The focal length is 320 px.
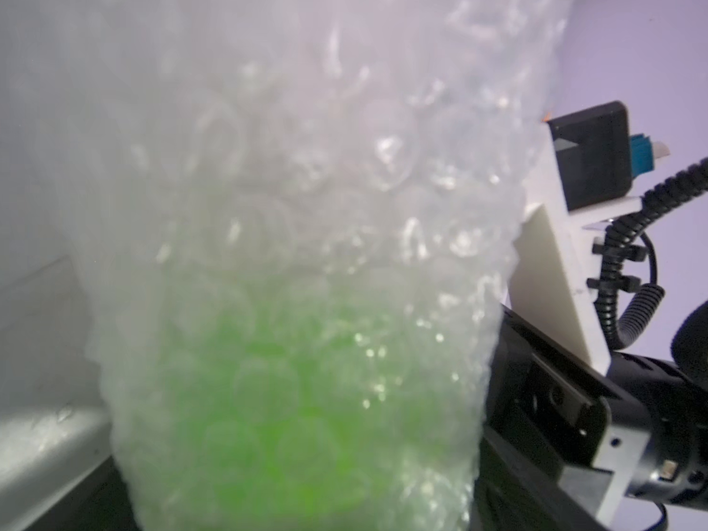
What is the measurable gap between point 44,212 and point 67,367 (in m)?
0.04

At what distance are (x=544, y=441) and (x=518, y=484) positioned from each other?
0.05 meters

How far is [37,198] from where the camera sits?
64mm

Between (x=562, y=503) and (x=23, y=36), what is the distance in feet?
0.47

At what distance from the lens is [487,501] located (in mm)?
90

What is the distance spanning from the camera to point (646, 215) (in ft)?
0.46

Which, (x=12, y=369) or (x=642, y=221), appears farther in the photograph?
(x=642, y=221)

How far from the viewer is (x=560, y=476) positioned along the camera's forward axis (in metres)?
0.11

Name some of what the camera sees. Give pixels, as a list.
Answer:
- green glass (267, 414)
- bubble wrap (317, 153)

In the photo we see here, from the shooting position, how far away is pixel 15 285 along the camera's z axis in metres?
0.06

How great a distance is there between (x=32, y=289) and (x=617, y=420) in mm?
168

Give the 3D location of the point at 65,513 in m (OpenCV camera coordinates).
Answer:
(-0.057, 0.046, 0.058)

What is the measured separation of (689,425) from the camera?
5.88 inches

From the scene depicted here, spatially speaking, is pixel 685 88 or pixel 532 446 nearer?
pixel 532 446

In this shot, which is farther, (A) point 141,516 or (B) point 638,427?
(B) point 638,427

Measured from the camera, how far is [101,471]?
0.225ft

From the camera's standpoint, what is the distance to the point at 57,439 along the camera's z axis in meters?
0.07

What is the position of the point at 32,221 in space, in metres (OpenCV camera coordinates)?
(-0.072, -0.009, 0.064)
